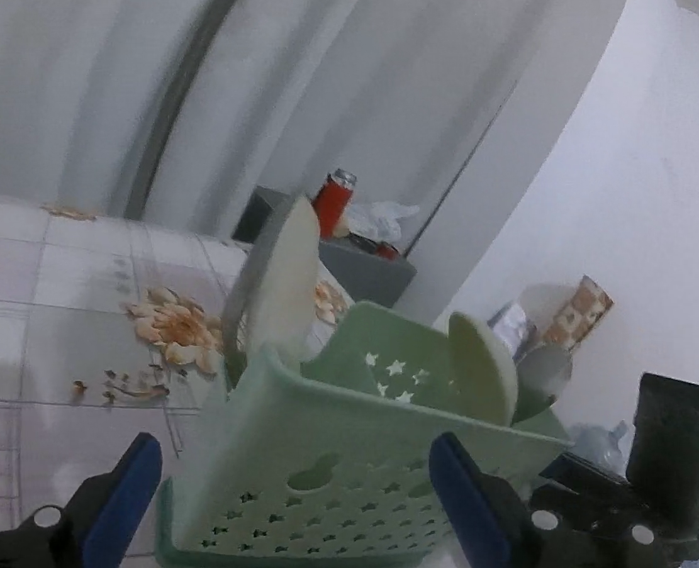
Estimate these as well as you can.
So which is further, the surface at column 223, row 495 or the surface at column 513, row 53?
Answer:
The surface at column 513, row 53
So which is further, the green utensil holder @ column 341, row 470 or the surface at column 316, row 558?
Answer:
The surface at column 316, row 558
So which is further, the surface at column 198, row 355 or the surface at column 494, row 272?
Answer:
The surface at column 494, row 272
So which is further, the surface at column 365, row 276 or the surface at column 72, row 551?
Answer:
The surface at column 365, row 276
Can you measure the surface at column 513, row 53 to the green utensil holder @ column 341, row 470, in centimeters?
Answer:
~163.4 cm
